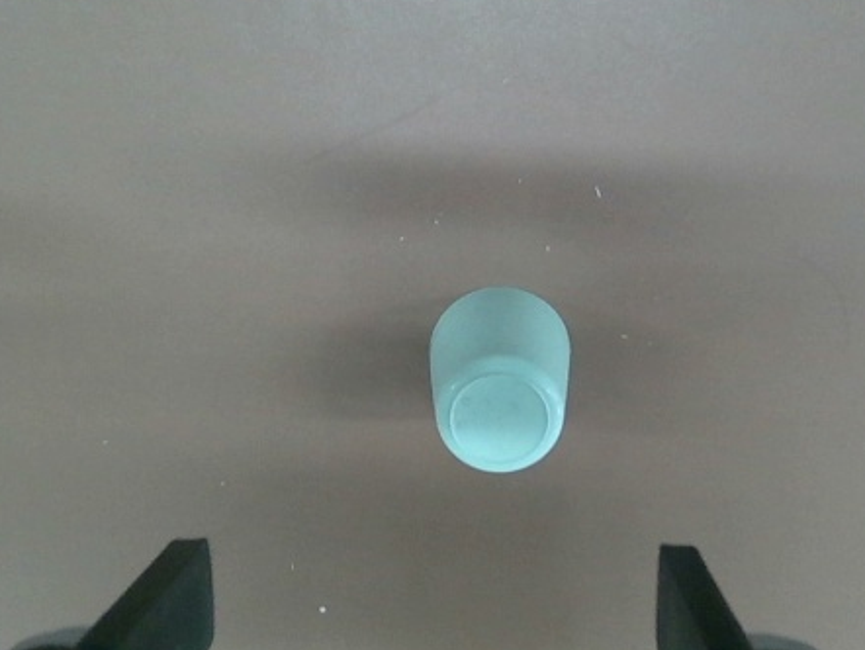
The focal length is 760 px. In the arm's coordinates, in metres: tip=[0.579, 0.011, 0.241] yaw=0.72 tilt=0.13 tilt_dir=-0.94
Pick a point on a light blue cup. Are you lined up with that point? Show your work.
Light blue cup: at (498, 343)
Going straight down, the gripper lands at: (471, 289)
Error right in the picture: about 0.013 m
Error up in the picture: about -0.010 m
Picture right, in the arm's axes = (cos(yaw), sin(yaw)) = (cos(0.72), sin(0.72)) = (0.752, 0.659)
Picture up, in the arm's axes = (-sin(yaw), cos(yaw)) = (-0.659, 0.752)
Move = error right * picture right + error up * picture up = 0.013 * (0.752, 0.659) + (-0.010) * (-0.659, 0.752) = (0.016, 0.001) m
Goal = tip + move = (0.579, 0.011) + (0.016, 0.001) = (0.595, 0.012) m
Length of the move = sqrt(0.016^2 + 0.001^2) = 0.016 m
Lined up (within 0.02 m)? 0.016 < 0.02, so yes
